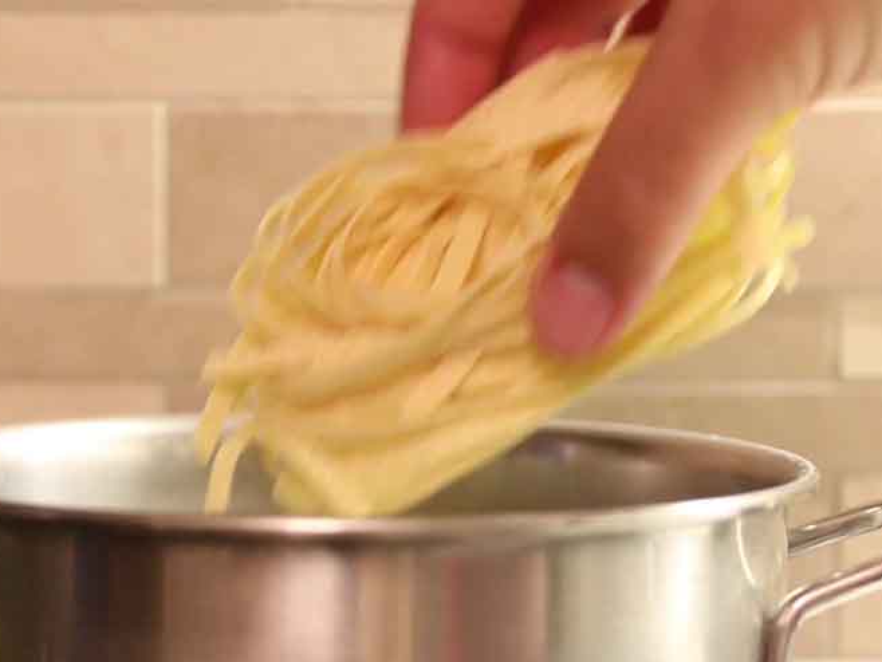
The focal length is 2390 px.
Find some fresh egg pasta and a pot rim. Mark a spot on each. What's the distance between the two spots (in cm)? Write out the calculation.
Fresh egg pasta: at (452, 294), depth ≈ 56.0 cm
Pot rim: at (351, 531), depth ≈ 50.1 cm
Offset in the image plane ≈ 5.7 cm
Depth offset = 56.0 - 50.1 = 5.9 cm
Straight-line distance = √(offset in the image plane² + depth offset²) = √(5.7² + 5.9²) = 8.2 cm
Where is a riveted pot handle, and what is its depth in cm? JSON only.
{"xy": [865, 571], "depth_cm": 56.9}
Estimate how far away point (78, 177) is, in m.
0.737
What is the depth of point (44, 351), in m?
0.740
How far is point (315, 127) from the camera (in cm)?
73.3
